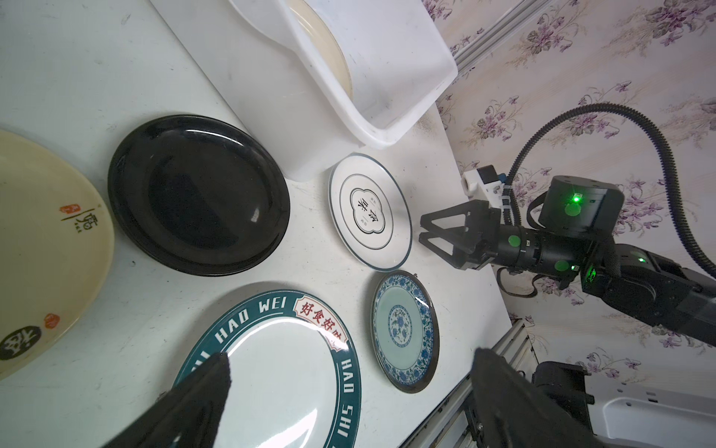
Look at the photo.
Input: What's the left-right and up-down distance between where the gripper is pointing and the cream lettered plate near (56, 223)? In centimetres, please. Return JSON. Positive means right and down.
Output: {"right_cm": -20.3, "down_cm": -0.9}
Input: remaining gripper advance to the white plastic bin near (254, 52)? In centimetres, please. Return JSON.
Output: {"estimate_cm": 20.1}
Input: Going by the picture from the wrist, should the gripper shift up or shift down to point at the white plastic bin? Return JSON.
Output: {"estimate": "up"}
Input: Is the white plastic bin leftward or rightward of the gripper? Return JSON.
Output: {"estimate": "left"}
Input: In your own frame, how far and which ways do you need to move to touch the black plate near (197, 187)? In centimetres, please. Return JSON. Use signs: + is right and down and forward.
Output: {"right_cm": -14.5, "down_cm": -0.7, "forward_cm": 16.8}
